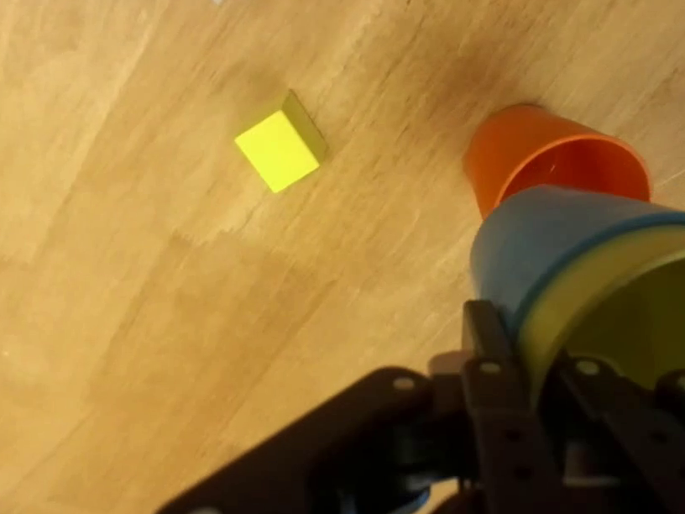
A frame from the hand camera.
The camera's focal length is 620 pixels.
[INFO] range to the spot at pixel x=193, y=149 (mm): 332
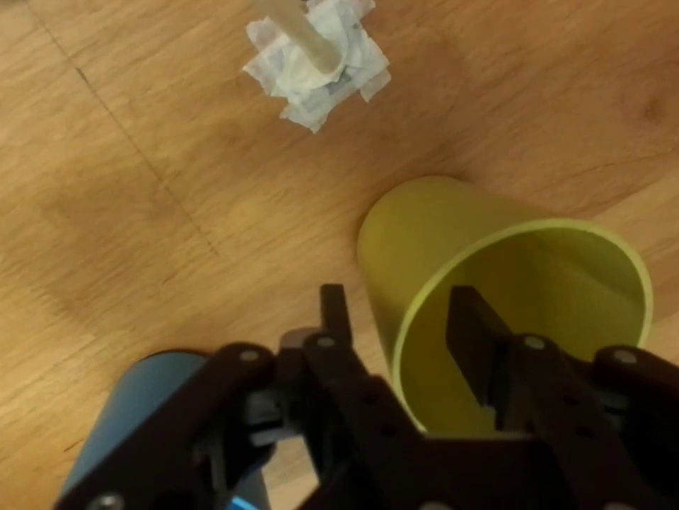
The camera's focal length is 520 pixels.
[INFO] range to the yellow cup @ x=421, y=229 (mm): 167
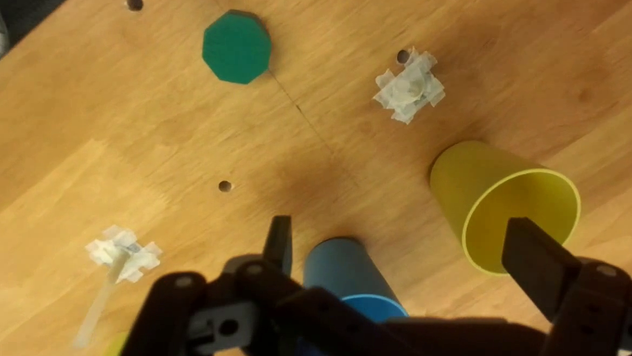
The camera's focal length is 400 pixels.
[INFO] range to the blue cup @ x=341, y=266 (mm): 288
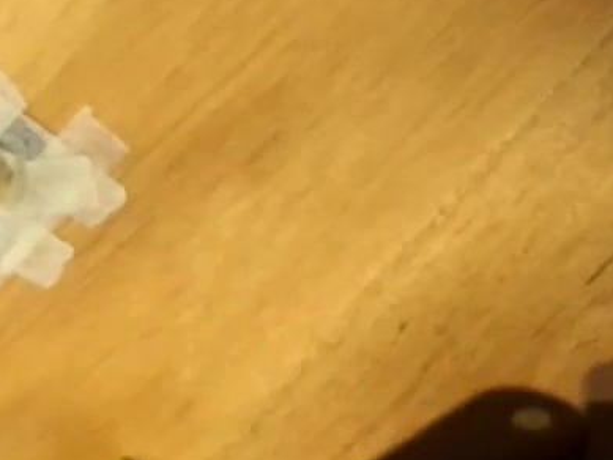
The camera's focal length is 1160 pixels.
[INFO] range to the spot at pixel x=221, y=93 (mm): 245
